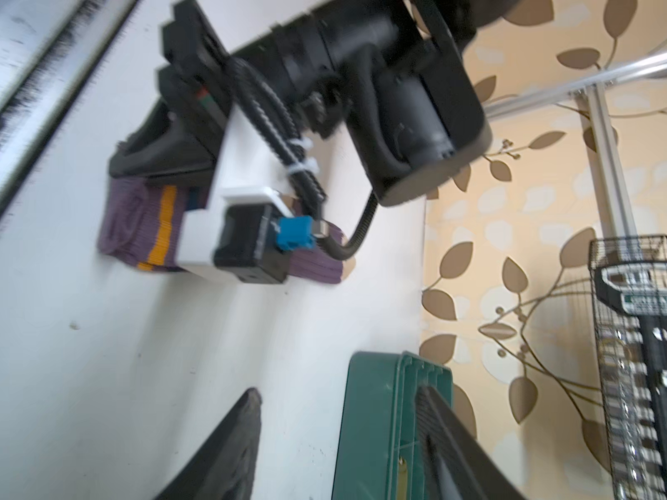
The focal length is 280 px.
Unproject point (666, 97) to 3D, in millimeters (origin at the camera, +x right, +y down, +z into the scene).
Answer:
(762, -327, 614)

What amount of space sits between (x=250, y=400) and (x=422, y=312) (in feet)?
2.36

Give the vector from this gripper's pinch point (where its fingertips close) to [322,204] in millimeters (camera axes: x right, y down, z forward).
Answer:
(-6, -69, 41)

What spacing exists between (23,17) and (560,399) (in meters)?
0.82

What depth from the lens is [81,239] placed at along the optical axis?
0.601 feet

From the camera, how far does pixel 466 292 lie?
2.293 feet

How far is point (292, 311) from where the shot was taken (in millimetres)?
335

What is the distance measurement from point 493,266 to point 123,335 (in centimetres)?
72.9

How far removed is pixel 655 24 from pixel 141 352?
1067 mm

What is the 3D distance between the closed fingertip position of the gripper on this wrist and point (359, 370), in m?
0.34

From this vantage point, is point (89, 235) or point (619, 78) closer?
point (89, 235)

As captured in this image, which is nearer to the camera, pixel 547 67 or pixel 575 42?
pixel 575 42

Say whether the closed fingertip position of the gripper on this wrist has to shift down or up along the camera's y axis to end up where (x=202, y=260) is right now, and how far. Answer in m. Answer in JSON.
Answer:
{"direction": "up", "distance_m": 0.044}

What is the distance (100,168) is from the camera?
0.634 ft

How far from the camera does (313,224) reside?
133mm

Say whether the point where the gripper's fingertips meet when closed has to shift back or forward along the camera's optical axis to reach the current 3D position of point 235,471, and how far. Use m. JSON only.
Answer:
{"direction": "back", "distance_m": 0.032}

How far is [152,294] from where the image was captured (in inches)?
8.47

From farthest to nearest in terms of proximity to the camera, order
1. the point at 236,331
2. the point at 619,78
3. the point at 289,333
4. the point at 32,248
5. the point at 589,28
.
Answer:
the point at 619,78, the point at 589,28, the point at 289,333, the point at 236,331, the point at 32,248

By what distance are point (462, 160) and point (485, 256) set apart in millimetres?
648

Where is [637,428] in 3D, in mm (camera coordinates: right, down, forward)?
(406, 223, 369)

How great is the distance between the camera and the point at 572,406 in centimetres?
52.4

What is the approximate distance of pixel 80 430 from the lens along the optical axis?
0.18 m

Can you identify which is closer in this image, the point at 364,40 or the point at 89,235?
the point at 364,40

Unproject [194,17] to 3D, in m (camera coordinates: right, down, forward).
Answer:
(-0.070, -0.109, 0.139)

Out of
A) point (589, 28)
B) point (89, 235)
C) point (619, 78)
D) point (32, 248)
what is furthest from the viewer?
point (619, 78)

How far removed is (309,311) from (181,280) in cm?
16.7

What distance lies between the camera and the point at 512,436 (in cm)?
55.8
